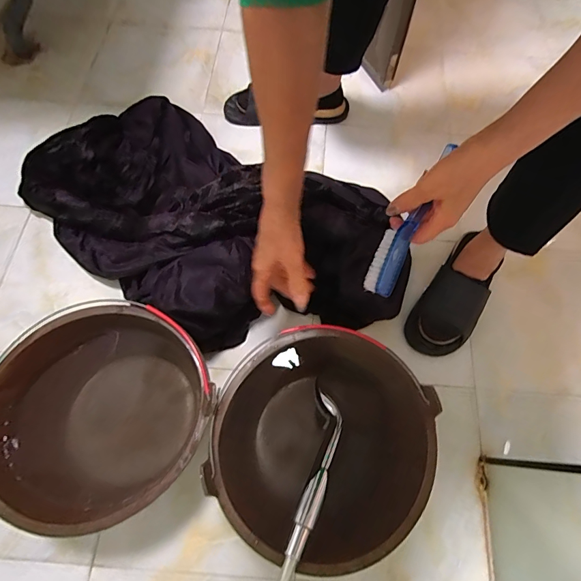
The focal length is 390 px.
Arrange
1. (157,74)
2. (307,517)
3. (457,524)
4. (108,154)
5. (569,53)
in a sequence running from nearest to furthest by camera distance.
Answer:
(569,53) → (307,517) → (457,524) → (108,154) → (157,74)

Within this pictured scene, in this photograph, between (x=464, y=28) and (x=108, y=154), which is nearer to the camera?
(x=108, y=154)

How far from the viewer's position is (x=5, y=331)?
0.717 m

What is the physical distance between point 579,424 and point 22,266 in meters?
1.069

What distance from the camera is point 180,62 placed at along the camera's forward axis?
98.8cm

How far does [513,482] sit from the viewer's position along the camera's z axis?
61.5cm

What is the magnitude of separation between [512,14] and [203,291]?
3.889 ft

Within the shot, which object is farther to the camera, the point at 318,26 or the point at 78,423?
the point at 78,423

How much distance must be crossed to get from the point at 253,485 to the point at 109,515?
193 mm

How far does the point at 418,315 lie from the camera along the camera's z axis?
71.9 cm

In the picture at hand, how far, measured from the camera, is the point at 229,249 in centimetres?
61.4

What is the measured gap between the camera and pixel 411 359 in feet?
2.305

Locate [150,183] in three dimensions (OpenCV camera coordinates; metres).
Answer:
(-0.300, -0.230, 0.839)

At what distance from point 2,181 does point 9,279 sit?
273 millimetres

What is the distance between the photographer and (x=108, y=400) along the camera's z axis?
0.630 metres

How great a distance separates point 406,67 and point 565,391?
847mm

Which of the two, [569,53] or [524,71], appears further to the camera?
[524,71]

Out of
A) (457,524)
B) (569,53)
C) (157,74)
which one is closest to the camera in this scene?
(569,53)

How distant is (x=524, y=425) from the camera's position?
668 mm

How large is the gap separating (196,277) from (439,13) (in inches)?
40.90

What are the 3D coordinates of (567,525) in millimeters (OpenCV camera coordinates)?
(431, 364, 587)

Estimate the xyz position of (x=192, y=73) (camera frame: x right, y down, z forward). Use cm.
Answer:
(-24.4, -54.4, 96.7)

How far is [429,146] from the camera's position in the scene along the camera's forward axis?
34.48 inches
